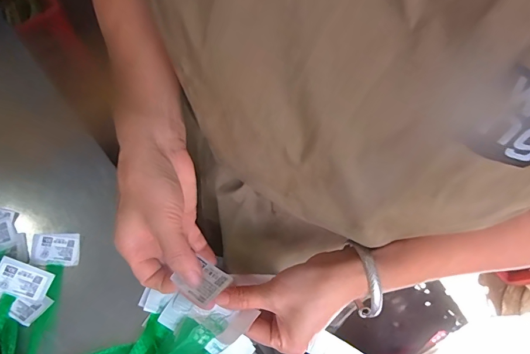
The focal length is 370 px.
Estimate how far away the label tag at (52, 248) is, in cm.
46.0
